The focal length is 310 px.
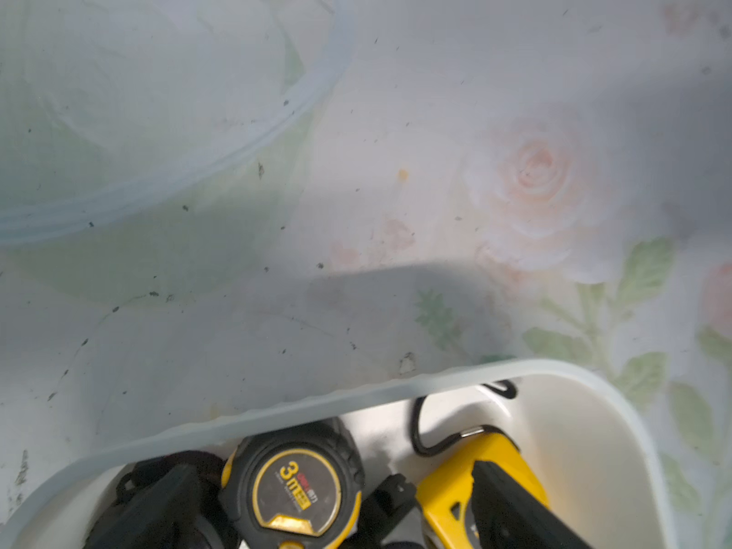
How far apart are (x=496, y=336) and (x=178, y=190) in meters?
0.20

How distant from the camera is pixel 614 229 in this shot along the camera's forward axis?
218 millimetres

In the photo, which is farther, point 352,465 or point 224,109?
point 224,109

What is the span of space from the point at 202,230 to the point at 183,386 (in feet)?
0.26

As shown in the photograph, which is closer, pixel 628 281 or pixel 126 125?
pixel 126 125

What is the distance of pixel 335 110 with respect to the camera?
18.8 centimetres

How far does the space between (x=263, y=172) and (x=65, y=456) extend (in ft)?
0.57

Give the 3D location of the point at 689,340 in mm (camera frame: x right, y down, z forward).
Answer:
(205, 40, 220)

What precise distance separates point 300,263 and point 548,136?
0.18 m

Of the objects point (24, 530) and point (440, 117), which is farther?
point (440, 117)

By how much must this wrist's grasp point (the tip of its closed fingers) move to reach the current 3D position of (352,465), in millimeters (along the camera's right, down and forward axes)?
(4, 23, 40)

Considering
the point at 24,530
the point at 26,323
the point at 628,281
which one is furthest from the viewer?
the point at 628,281

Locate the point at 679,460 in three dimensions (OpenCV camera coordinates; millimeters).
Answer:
(195, 110, 209)

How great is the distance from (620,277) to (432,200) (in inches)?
5.13

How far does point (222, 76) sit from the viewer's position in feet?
0.58

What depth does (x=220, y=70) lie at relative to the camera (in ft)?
0.58

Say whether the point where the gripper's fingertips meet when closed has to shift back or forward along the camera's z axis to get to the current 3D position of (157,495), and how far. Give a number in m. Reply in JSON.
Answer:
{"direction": "back", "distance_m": 0.023}

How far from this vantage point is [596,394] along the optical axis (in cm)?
12.9

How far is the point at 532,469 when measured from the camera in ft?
0.60

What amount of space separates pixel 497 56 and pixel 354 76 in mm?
94

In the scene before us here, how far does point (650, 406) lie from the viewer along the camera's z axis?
20.9cm

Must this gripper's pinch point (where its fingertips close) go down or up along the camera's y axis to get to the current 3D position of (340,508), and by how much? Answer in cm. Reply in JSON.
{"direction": "down", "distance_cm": 3.9}

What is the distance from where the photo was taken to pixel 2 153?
0.479 ft

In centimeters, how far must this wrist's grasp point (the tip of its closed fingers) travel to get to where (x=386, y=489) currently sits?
7.8

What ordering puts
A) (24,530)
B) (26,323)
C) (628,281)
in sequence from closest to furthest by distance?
1. (24,530)
2. (26,323)
3. (628,281)

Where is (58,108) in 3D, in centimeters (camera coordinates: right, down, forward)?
(-16.7, -8.5, 15.5)

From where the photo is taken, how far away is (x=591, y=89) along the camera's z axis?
0.742 feet
